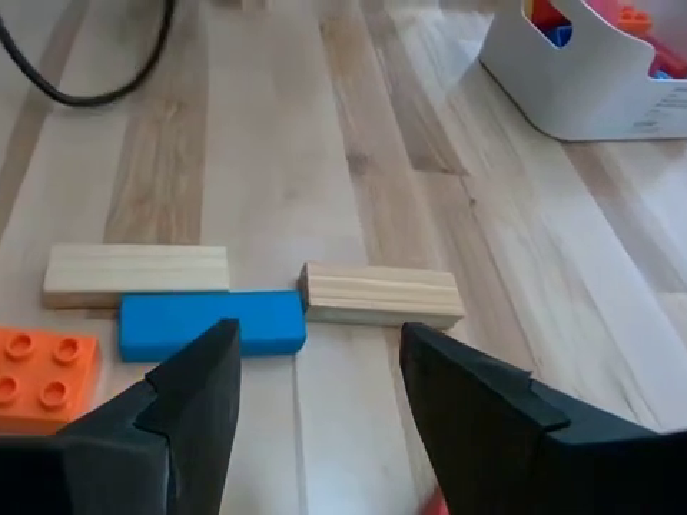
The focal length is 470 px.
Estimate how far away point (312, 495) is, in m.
0.17
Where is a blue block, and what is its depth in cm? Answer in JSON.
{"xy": [166, 319], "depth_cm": 18.7}
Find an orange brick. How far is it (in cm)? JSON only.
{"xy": [2, 379], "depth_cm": 15.4}
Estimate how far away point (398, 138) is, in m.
0.31
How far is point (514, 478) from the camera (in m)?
0.06
